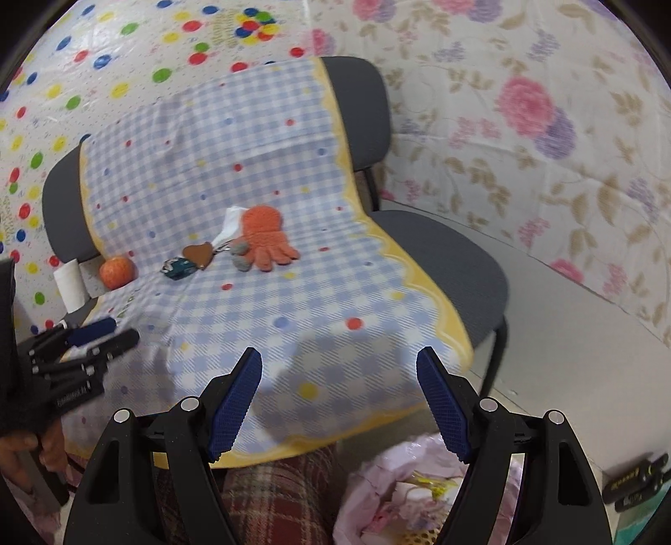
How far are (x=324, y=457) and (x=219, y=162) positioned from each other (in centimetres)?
55.7

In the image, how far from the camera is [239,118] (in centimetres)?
38.8

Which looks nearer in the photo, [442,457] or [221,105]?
[442,457]

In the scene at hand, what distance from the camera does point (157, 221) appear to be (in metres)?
0.409

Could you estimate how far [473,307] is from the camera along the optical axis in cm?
24.1

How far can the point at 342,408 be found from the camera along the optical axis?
8.00 inches

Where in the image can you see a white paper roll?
(70, 283)

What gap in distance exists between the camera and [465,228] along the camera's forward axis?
510mm

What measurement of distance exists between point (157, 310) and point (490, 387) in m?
0.486

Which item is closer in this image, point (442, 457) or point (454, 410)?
point (454, 410)

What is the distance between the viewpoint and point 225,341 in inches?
9.22

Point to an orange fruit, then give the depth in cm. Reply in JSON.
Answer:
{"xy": [116, 273], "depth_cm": 38.1}

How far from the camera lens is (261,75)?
372mm

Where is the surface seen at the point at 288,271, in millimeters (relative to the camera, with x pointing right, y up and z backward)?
(-66, 19, -339)

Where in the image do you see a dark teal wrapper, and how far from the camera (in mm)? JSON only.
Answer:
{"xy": [178, 268], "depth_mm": 357}

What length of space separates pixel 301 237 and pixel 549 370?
24.15 inches

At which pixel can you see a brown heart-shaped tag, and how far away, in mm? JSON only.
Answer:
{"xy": [198, 254], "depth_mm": 402}

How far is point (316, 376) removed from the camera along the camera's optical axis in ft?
0.679

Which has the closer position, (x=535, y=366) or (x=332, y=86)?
(x=332, y=86)

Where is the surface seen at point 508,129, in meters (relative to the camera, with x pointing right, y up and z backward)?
(0.299, 0.274, -0.319)

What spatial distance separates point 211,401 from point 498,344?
1.028ft

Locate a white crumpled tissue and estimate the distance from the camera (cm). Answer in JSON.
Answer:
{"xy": [229, 227], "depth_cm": 46.7}

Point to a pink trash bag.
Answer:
(403, 495)
